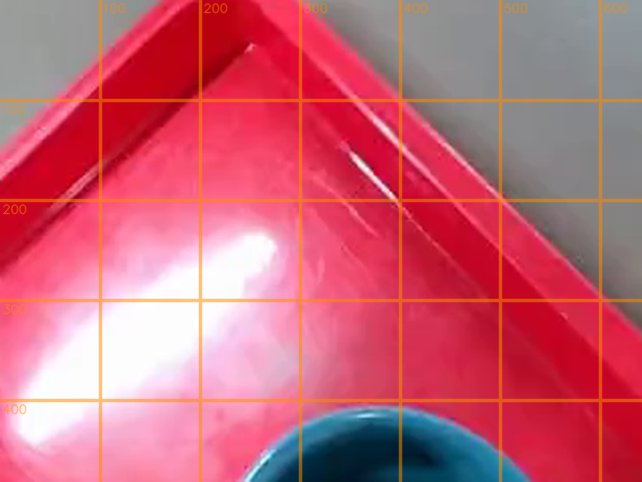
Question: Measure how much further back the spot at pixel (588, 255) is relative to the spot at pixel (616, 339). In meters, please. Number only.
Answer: 0.04

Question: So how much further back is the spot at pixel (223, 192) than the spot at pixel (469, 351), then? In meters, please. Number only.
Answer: 0.06

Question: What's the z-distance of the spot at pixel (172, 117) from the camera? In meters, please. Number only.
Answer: 0.37

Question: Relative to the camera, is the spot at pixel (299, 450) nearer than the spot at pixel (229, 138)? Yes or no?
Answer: yes

